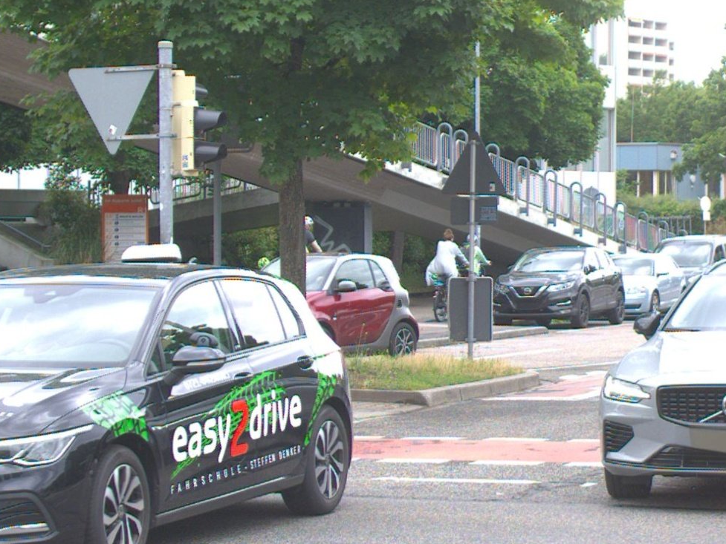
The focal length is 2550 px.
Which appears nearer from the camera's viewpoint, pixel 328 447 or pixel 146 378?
pixel 146 378

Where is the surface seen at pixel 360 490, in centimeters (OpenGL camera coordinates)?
(-1, -125, -1463)

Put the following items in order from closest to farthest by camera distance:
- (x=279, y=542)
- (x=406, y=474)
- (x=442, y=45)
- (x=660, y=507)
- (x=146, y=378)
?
1. (x=146, y=378)
2. (x=279, y=542)
3. (x=660, y=507)
4. (x=406, y=474)
5. (x=442, y=45)

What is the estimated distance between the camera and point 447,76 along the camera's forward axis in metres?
25.0

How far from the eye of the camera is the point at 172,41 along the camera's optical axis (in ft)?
83.9

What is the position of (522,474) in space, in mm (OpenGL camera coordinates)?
(1082, -1368, -17284)

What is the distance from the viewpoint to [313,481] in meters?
13.9

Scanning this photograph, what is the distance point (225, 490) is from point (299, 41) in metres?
11.7

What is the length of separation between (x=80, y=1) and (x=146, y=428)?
13242 mm

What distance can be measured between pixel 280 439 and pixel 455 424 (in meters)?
9.14

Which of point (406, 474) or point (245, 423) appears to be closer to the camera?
point (245, 423)

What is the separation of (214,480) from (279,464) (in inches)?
40.6

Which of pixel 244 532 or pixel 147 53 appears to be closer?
pixel 244 532

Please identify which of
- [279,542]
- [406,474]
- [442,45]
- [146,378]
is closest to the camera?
[146,378]

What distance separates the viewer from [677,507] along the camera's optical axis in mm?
15140

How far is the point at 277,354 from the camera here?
13.9 metres

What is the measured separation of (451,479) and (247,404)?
4.26 m

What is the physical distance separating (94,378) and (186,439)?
1.79 ft

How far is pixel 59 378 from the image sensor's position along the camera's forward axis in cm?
1237

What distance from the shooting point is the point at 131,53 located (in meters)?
25.9

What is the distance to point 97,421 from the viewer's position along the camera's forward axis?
1190 cm

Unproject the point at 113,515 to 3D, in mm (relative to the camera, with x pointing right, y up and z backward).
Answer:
(-1152, -1117, -11774)

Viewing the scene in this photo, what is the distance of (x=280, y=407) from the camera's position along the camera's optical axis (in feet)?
44.3
